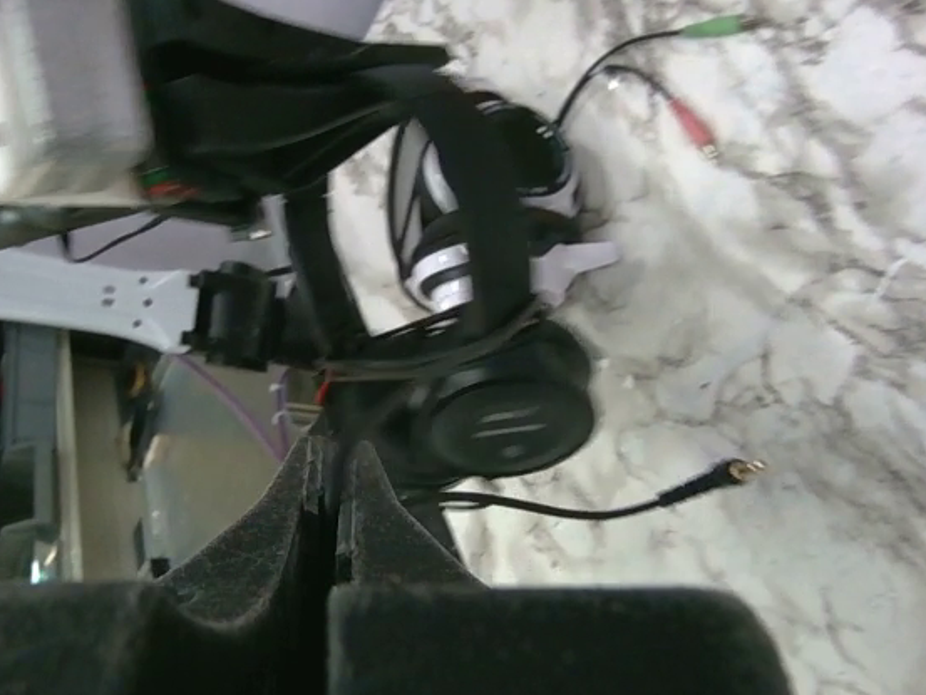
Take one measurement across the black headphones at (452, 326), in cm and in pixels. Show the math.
Real size ~ 14.3 cm
Opposite edges: (428, 68), (466, 475)
Size in pixels = sqrt((466 - 428)**2 + (475 - 68)**2) = 409 px
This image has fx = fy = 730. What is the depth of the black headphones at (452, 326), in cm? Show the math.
Depth = focal length * real size / size in pixels = 730 * 14.3 / 409 = 25.5 cm
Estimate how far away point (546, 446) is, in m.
0.263
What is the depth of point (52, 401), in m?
2.562
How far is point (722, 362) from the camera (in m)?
0.366
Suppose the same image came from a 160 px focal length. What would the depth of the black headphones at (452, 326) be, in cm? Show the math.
Depth = focal length * real size / size in pixels = 160 * 14.3 / 409 = 5.6 cm
